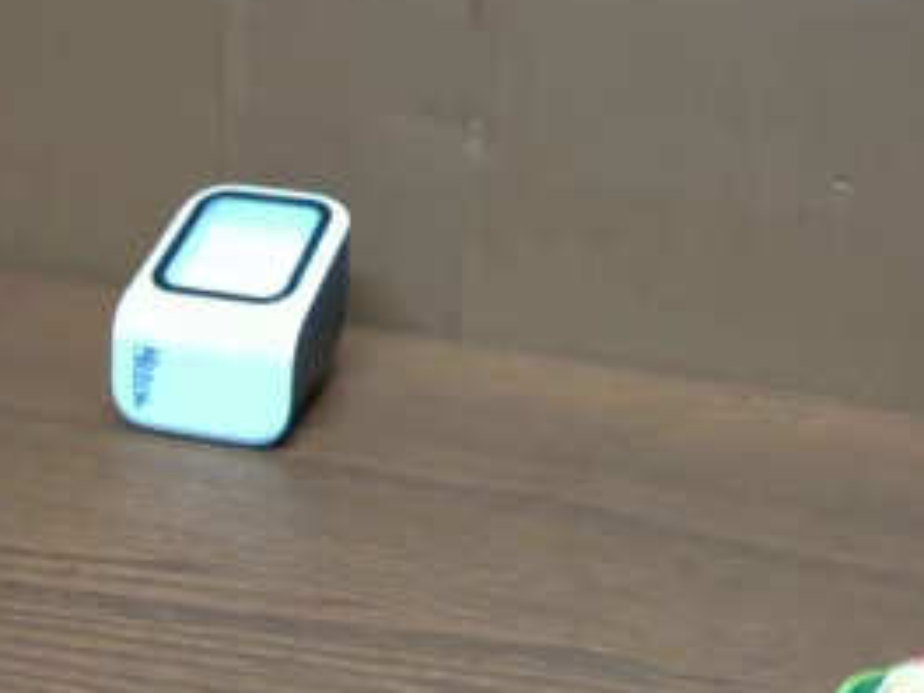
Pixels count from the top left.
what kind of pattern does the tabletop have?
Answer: It has a brown wood-grain pattern with streaky lines.
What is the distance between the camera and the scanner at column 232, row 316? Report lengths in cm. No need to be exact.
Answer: 53cm
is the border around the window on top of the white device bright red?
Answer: No, the border around that window is dark, close to black.
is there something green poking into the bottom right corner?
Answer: Yes, partly in view.
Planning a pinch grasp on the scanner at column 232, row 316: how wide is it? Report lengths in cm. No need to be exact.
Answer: 11cm
